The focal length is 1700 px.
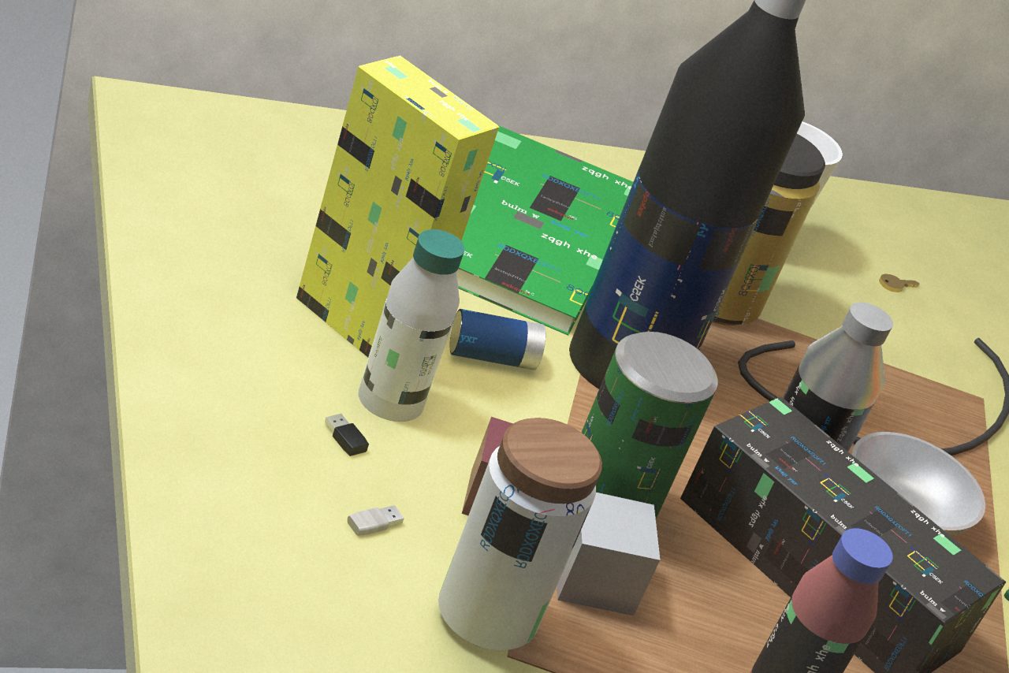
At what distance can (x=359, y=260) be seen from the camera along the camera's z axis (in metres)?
1.135

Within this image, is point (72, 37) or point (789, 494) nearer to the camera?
point (789, 494)

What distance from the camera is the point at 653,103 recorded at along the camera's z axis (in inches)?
63.54

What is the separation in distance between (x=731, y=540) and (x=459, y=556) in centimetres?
23.2

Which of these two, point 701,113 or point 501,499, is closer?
point 501,499

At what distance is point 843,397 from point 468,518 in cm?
30.3

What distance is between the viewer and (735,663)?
102.2 cm

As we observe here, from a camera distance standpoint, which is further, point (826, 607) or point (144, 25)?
point (144, 25)

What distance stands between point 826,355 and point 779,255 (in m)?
0.178

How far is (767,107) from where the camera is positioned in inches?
42.19

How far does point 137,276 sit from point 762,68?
0.441 m

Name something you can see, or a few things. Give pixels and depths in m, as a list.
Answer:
- bottle [413, 329]: 1.069 m
- bowl [925, 478]: 1.212 m

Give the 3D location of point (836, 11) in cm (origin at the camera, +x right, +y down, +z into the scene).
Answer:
(31.2, -30.5, 159.4)

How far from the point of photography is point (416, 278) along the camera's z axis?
1058mm

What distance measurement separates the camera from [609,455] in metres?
1.046

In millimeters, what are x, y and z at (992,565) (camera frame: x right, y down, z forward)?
(337, 158, 1173)

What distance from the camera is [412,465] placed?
1084 mm

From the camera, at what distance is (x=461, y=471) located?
3.584 feet
